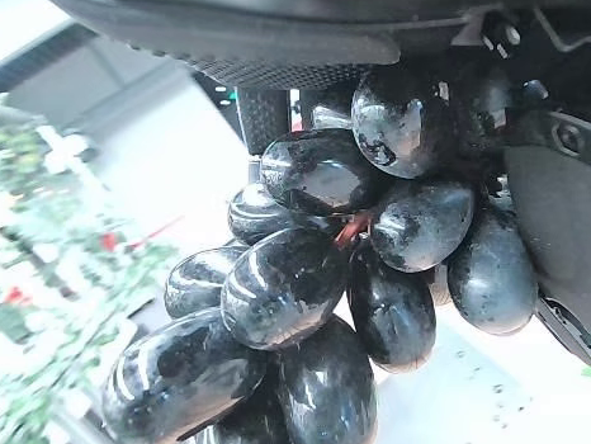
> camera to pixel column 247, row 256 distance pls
0.077 m
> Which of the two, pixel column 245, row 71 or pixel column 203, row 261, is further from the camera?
pixel column 203, row 261
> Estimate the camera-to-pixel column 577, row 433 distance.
0.368 m
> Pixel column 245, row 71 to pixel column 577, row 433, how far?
0.484 m
